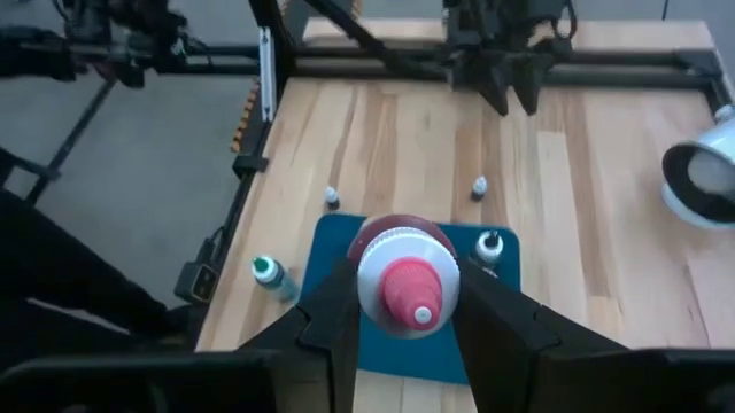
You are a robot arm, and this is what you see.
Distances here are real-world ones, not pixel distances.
point column 134, row 286 → point column 43, row 335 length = 32.6 centimetres
distance from camera to point column 620, row 279 = 48.0 centimetres
point column 140, row 234 range from camera = 159.4 centimetres
depth of point column 43, row 335 = 72.8 centimetres
depth to point column 188, row 212 = 162.5 centimetres
measured distance point column 447, row 339 to point column 188, row 212 = 146.9 centimetres
point column 368, row 162 range from camera = 60.8 centimetres
deeper object, point column 447, row 339 vs point column 134, row 286 = point column 134, row 286
